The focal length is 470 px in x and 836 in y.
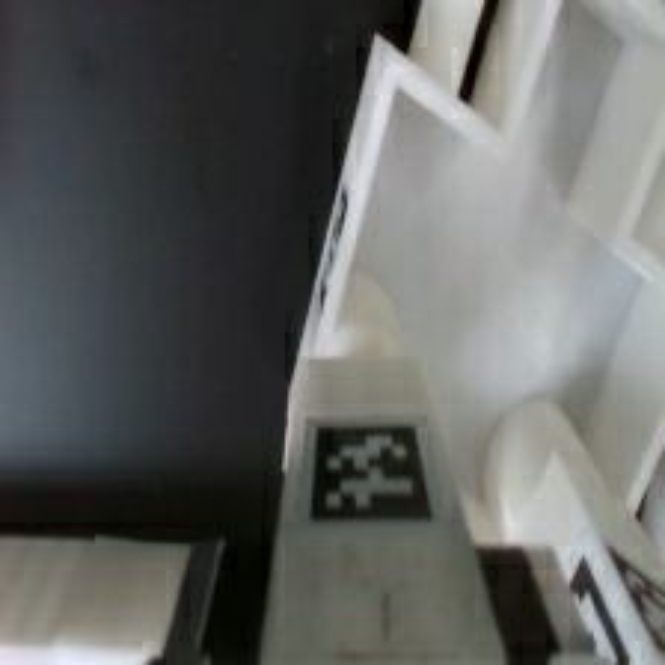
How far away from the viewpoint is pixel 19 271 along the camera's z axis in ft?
0.483

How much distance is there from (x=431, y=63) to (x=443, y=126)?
0.060 ft

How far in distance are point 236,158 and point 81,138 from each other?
0.149 feet

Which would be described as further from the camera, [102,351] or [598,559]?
[102,351]

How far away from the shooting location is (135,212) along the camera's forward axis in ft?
0.474

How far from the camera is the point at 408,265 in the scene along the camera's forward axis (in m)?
0.149

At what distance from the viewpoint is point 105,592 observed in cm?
15.0

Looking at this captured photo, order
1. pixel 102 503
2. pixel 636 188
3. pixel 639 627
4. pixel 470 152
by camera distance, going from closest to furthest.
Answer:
pixel 639 627 → pixel 636 188 → pixel 470 152 → pixel 102 503

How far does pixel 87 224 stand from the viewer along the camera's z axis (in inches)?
5.70

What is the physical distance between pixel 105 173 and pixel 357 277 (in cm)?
7.9

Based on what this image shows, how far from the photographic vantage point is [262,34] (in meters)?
0.135

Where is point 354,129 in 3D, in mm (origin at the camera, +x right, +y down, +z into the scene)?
(5, -33, 139)

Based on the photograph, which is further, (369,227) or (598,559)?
(369,227)

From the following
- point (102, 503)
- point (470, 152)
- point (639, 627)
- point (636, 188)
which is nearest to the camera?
point (639, 627)

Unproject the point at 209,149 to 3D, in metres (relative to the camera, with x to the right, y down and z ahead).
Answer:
(-0.039, -0.030, 0.141)

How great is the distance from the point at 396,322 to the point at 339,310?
22 mm

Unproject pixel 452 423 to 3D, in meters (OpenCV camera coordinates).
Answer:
(0.039, 0.018, 0.160)

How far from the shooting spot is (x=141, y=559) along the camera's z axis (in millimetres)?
160

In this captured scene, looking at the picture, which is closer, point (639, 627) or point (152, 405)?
point (639, 627)

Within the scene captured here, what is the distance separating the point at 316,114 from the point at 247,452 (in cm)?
6.9

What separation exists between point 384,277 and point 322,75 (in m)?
0.040

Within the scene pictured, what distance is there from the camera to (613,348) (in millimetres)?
156

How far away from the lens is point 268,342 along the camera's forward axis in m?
0.155
